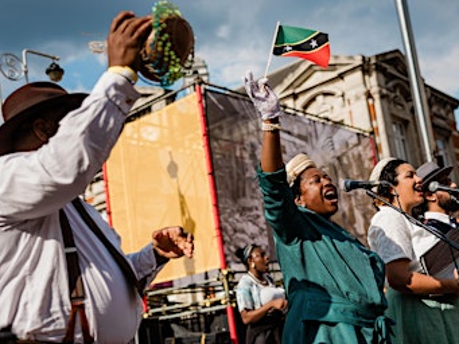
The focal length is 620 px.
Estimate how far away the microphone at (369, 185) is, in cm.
395.3
